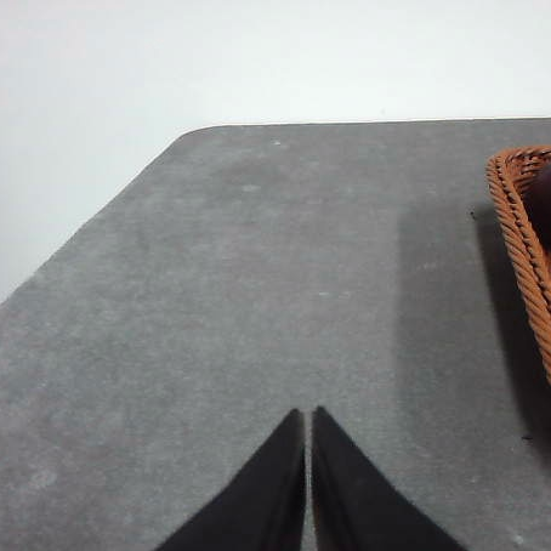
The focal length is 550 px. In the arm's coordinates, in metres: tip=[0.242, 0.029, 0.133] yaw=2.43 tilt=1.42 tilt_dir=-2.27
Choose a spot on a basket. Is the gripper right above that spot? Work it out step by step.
Basket: pixel (541, 304)
Going straight down, the gripper lands: below the image
Error right in the image: about 0.099 m
Error up in the image: about 0.121 m
Image right, in the arm's axes = (cos(yaw), sin(yaw)) = (cos(2.43), sin(2.43)) = (-0.757, 0.653)
Image up, in the arm's axes = (-sin(yaw), cos(yaw)) = (-0.653, -0.757)
Move = error right * image right + error up * image up = 0.099 * (-0.757, 0.653) + 0.121 * (-0.653, -0.757) = (-0.154, -0.027) m
Target = tip + move = (0.242, 0.029) + (-0.154, -0.027) = (0.088, 0.002) m
Length of the move = sqrt((-0.154)^2 + (-0.027)^2) = 0.156 m
Lined up (within 0.02 m)? 0.156 >= 0.02, so no
